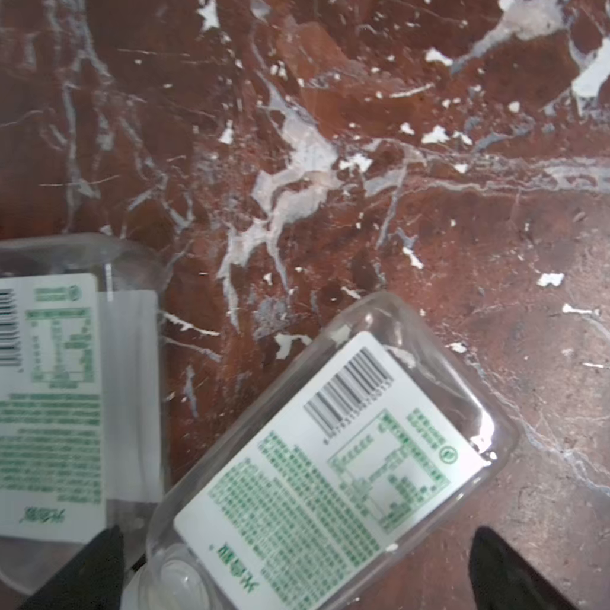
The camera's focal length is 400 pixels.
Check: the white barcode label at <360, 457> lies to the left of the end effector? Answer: No.
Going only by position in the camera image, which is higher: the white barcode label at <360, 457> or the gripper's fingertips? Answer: The white barcode label at <360, 457>.
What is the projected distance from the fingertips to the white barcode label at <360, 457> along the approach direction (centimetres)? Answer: 3.3
